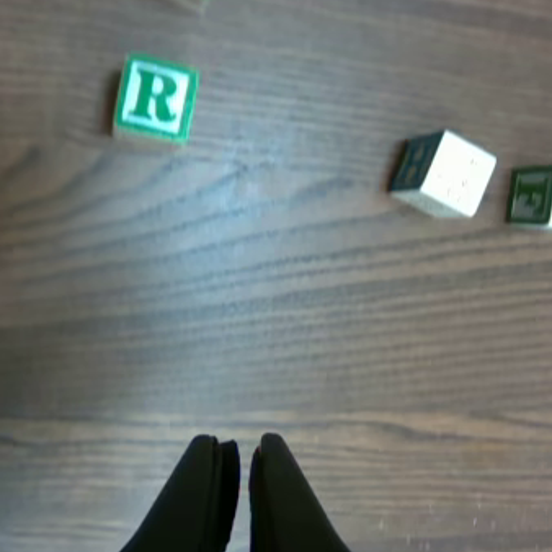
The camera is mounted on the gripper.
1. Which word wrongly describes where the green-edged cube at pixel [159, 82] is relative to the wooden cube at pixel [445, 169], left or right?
right
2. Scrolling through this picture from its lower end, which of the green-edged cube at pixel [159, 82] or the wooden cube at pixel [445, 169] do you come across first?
the wooden cube
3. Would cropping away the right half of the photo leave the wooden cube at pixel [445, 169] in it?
no
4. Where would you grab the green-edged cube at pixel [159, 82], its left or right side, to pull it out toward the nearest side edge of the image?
left
